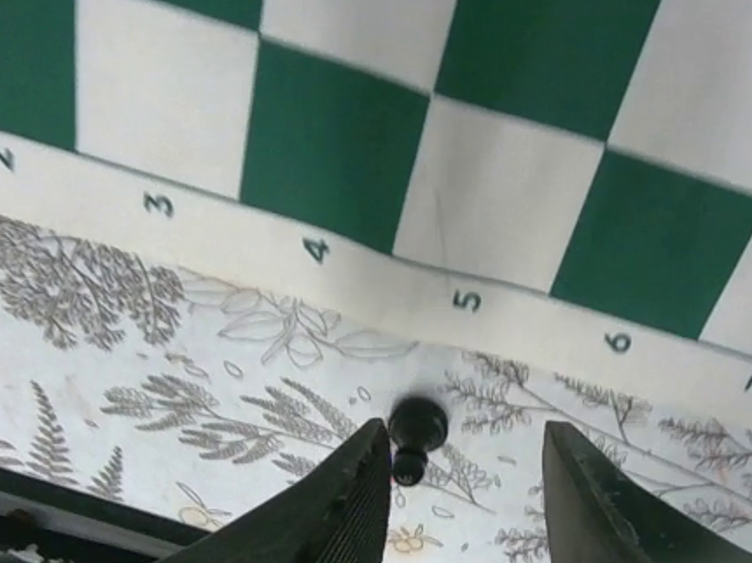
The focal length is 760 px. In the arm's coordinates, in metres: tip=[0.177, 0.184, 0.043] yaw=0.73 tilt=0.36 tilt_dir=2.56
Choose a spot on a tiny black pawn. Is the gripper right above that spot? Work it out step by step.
Tiny black pawn: pixel (417, 423)
Where the gripper would land: (484, 341)
Error right in the image ≈ -0.016 m
Error up in the image ≈ -0.024 m
Image right, in the arm's axes = (cos(yaw), sin(yaw)) = (cos(0.73), sin(0.73)) = (0.745, 0.667)
Image up, in the arm's axes = (-sin(yaw), cos(yaw)) = (-0.667, 0.745)
Move = error right × image right + error up × image up = -0.016 × (0.745, 0.667) + (-0.024) × (-0.667, 0.745) = (0.004, -0.029) m
Goal = tip + move = (0.177, 0.184) + (0.004, -0.029) = (0.181, 0.155) m
Length of the move = √(0.004² + (-0.029)²) = 0.029 m
Lined up (within 0.02 m)? 0.029 ≥ 0.02, so no
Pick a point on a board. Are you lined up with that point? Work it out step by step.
Board: pixel (616, 145)
Where the gripper would land: (484, 341)
Error right in the image ≈ 0.028 m
Error up in the image ≈ 0.048 m
Image right, in the arm's axes = (cos(yaw), sin(yaw)) = (cos(0.73), sin(0.73)) = (0.745, 0.667)
Image up, in the arm's axes = (-sin(yaw), cos(yaw)) = (-0.667, 0.745)
Move = error right × image right + error up × image up = 0.028 × (0.745, 0.667) + 0.048 × (-0.667, 0.745) = (-0.011, 0.054) m
Goal = tip + move = (0.177, 0.184) + (-0.011, 0.054) = (0.166, 0.238) m
Length of the move = √((-0.011)² + 0.054²) = 0.055 m
Lined up (within 0.02 m)? 0.055 ≥ 0.02, so no
